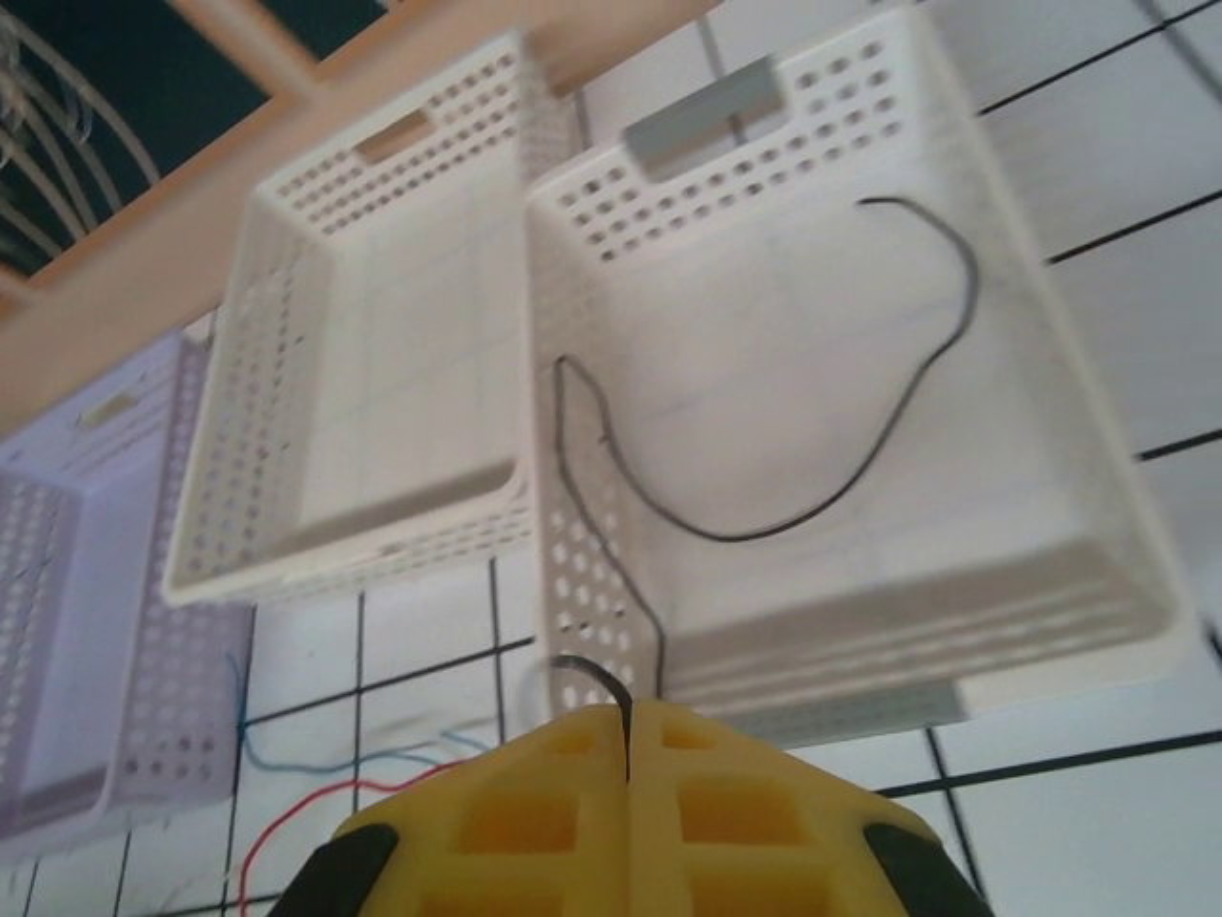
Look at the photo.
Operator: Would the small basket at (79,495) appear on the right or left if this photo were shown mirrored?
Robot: right
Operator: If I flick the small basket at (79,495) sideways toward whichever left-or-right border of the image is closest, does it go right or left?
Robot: left
